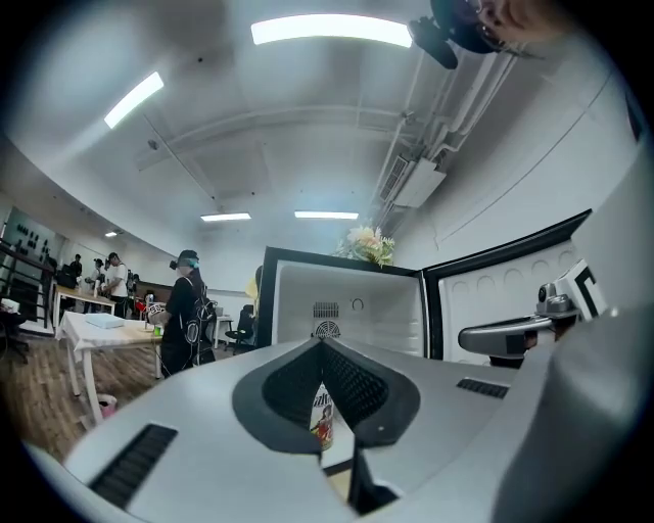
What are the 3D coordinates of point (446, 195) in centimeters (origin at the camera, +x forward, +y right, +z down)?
(208.2, 201.2, -110.6)

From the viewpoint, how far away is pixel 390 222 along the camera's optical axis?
12.002 feet

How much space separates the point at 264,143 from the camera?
79.03 inches

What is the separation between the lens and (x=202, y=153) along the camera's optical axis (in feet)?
6.362

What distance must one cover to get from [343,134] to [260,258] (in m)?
3.344

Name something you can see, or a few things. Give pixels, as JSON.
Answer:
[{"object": "drink", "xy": [324, 420]}]

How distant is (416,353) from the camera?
341 millimetres

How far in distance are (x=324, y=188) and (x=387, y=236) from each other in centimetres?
236.6

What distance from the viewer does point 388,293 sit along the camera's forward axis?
1.538ft

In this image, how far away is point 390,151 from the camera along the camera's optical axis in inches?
66.07

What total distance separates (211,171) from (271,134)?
1.503 metres

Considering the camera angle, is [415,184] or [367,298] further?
[415,184]

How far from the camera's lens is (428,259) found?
2.617m

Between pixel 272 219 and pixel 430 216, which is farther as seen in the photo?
pixel 272 219

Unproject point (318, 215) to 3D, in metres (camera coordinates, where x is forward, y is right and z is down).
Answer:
(2.957, -0.148, -0.917)

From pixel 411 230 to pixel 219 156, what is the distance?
417.0 centimetres

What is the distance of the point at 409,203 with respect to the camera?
8.257 feet

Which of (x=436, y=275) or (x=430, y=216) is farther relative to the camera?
(x=430, y=216)
